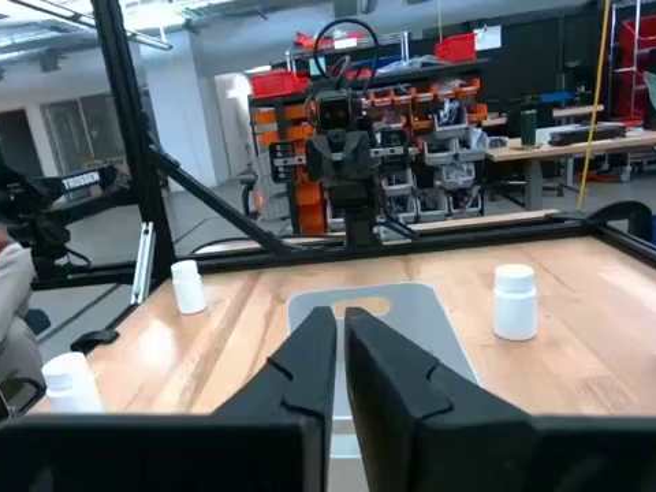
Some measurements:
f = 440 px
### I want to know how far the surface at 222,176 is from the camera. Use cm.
485.9 cm

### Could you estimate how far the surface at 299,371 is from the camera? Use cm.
7.0 cm

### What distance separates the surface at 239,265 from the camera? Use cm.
78.8 cm

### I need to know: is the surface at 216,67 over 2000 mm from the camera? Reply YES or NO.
YES

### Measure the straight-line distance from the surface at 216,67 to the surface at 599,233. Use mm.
4618 mm

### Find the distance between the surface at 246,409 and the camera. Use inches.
2.3 in

